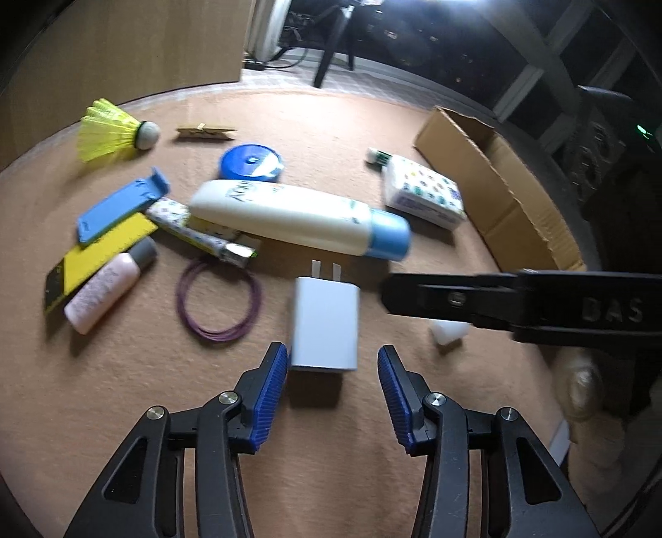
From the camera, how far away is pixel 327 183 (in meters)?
0.203

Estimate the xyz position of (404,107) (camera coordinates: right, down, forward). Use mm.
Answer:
(124, -301, 352)

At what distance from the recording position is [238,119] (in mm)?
211

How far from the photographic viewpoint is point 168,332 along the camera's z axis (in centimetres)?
11.8

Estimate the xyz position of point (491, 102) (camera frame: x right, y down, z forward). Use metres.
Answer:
(0.608, -0.687, 0.648)

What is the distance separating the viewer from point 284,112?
238mm

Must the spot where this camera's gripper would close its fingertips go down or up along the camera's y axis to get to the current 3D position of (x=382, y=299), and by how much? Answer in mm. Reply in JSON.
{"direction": "up", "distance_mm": 27}

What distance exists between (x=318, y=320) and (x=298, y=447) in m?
0.071

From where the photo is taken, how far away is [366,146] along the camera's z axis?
0.248 m

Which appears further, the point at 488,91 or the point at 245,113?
the point at 488,91

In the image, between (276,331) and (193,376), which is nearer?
(193,376)

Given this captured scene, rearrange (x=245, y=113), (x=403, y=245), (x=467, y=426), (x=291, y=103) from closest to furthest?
(x=467, y=426), (x=403, y=245), (x=245, y=113), (x=291, y=103)

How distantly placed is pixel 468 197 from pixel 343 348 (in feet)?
0.743

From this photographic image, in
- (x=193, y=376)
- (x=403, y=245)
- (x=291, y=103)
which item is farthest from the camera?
(x=291, y=103)

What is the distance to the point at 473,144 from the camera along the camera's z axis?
0.685ft

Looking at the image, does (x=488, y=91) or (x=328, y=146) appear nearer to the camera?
(x=328, y=146)

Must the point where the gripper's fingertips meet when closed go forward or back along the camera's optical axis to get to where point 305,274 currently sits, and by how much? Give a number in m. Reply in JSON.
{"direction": "forward", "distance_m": 0.030}

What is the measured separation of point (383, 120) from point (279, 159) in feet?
0.668

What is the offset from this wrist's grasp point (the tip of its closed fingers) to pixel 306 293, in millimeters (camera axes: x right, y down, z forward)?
(-13, -29, 1)

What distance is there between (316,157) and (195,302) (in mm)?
165

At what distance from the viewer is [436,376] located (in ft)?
0.516

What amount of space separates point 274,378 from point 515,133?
126.3 centimetres

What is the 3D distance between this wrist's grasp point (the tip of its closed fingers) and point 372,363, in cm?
3.4

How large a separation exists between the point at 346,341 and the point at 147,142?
0.230 meters

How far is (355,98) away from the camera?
12.07 inches

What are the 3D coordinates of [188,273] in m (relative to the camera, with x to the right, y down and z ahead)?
(-0.086, -0.005, 0.136)

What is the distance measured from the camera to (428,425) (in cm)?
6.8
